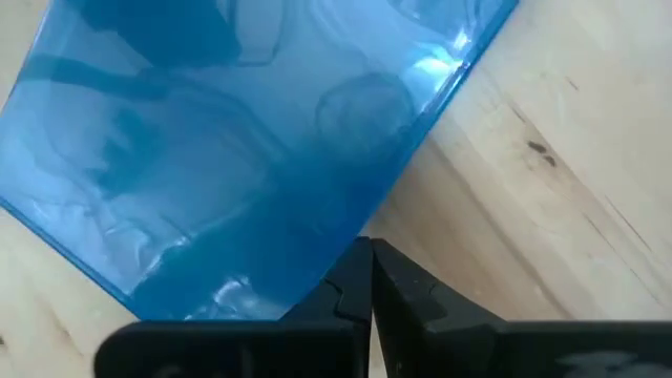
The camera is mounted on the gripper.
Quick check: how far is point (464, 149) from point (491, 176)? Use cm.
Around 1.2 cm.
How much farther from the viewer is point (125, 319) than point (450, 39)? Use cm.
Around 3.2 cm.
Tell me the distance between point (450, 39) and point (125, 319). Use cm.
Around 16.2 cm.
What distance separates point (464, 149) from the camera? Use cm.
Around 11.0 cm.
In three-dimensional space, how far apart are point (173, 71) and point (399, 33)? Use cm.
Around 8.3 cm.
